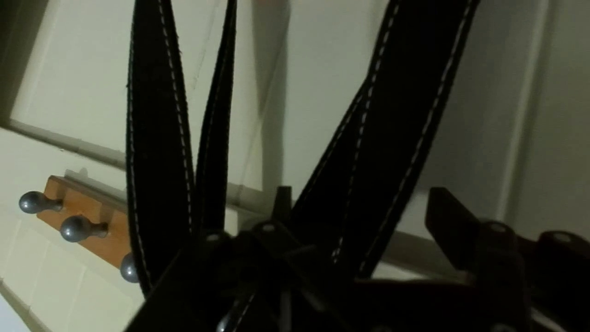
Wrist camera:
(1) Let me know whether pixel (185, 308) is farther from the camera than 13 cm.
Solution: no
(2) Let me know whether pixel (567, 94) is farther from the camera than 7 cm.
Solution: yes
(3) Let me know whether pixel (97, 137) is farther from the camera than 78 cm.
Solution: no
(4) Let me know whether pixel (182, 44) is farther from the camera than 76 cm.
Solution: no
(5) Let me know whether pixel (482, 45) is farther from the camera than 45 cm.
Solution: no
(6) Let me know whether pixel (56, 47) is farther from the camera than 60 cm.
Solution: no
